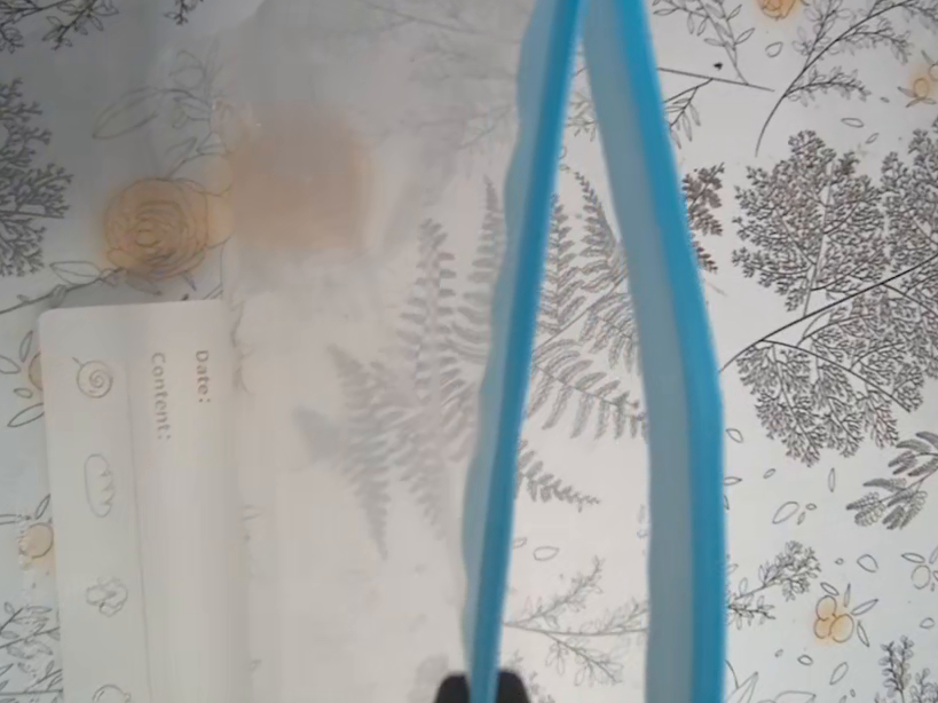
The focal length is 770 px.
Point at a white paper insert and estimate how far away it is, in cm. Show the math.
Position in the image: (141, 372)
Edge pixels: (60, 597), (244, 585)
Apparent size = √((244 − 60)² + (597 − 585)²) = 184 px
Physical size ≈ 4.7 cm
Depth = focal length × physical size ÷ apparent size = 770 × 4.7 ÷ 184 = 19.7 cm
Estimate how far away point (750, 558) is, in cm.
25.7
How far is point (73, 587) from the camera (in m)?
0.202
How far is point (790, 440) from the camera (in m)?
0.262
